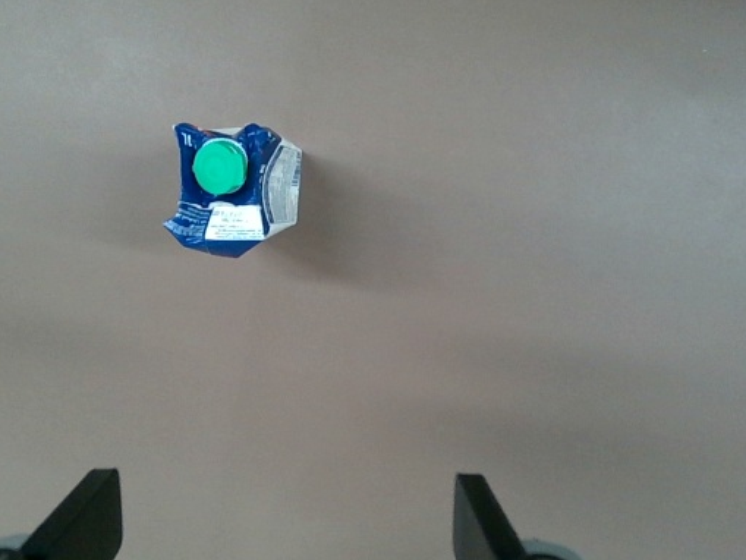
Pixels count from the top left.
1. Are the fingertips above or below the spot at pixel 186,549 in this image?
above
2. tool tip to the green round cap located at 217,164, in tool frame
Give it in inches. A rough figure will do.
2 left, 4 up, 7 forward
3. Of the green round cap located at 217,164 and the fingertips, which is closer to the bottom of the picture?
the fingertips
